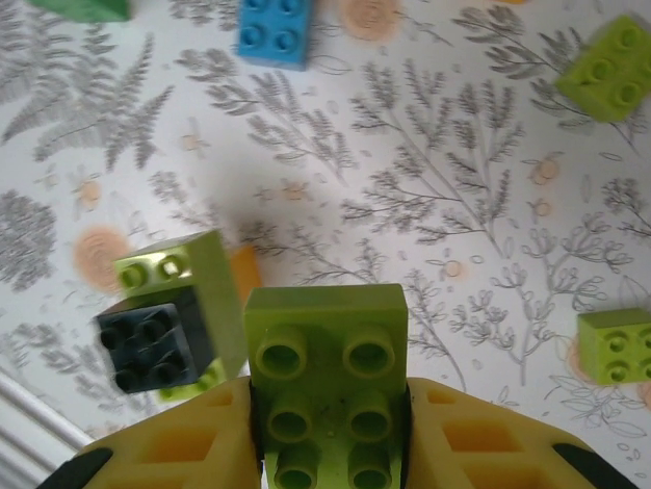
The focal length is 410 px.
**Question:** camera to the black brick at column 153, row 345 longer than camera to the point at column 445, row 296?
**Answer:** nope

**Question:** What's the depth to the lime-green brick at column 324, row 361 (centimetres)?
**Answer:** around 8.3 centimeters

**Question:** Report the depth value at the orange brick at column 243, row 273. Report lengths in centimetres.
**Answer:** around 21.3 centimeters

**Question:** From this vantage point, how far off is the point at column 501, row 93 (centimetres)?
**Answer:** around 20.0 centimeters

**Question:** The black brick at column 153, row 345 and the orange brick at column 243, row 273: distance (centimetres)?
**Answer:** around 7.8 centimeters

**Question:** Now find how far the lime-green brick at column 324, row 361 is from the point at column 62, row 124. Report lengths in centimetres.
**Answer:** around 22.8 centimeters

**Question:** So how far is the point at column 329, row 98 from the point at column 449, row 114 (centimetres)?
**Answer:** around 6.2 centimeters

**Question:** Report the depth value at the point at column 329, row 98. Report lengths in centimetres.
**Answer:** around 21.0 centimeters

